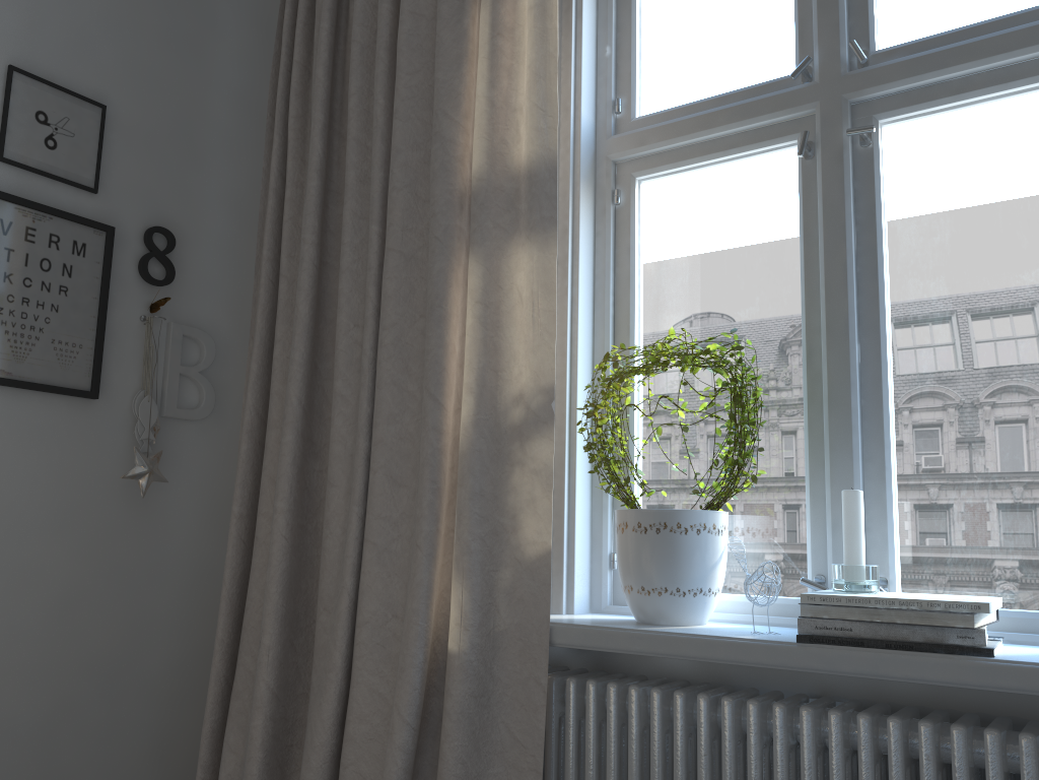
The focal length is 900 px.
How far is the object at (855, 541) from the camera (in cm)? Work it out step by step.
Endpoints: (855, 489), (855, 593)
Real size ≈ 17.2 cm
Size in pixels = 593 - 489 = 104 px
Depth = focal length * real size / size in pixels = 900 * 17.2 / 104 = 148.8 cm
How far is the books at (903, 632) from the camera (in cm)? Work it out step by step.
Endpoints: (797, 626), (988, 638)
Real size ≈ 30.6 cm
Size in pixels = sqrt((988 - 797)^2 + (638 - 626)^2) = 191 px
Depth = focal length * real size / size in pixels = 900 * 30.6 / 191 = 144.2 cm
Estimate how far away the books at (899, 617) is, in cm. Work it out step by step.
Endpoints: (800, 613), (997, 620)
Real size ≈ 31.4 cm
Size in pixels = sqrt((997 - 800)^2 + (620 - 613)^2) = 197 px
Depth = focal length * real size / size in pixels = 900 * 31.4 / 197 = 143.5 cm
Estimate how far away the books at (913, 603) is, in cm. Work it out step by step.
Endpoints: (801, 595), (1002, 605)
Real size ≈ 32.0 cm
Size in pixels = sqrt((1002 - 801)^2 + (605 - 595)^2) = 201 px
Depth = focal length * real size / size in pixels = 900 * 32.0 / 201 = 143.3 cm
